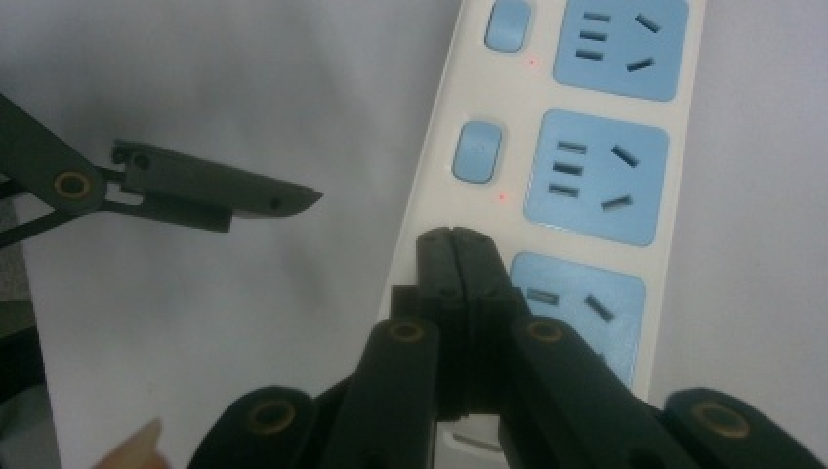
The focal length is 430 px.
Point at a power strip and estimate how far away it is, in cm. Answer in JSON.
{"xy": [553, 155], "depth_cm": 11.7}
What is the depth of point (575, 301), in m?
0.11
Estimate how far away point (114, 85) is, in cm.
16.8
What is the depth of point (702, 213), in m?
0.14
